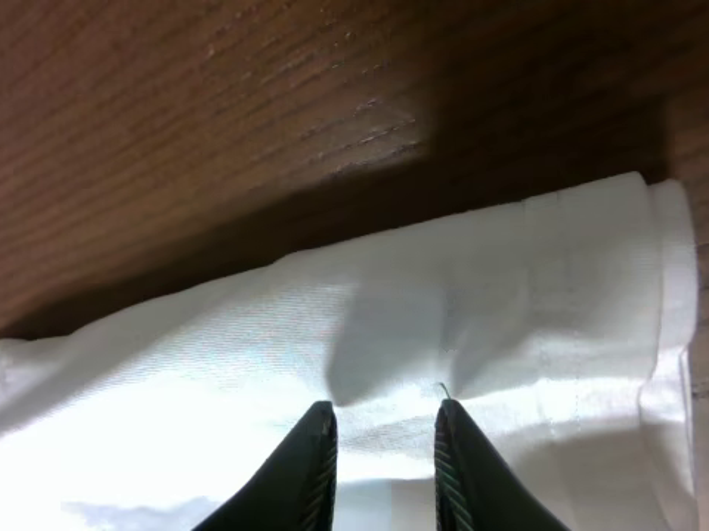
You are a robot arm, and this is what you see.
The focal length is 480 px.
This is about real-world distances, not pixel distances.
d(the point at (674,427), the point at (590,416)) ... 1.8 cm.
d(the point at (281,291), the point at (318,31)) ... 5.4 cm.
d(the point at (344,313), the point at (333,393)) ... 2.3 cm.
the point at (333,393) z distance from camera ... 11.6 cm.
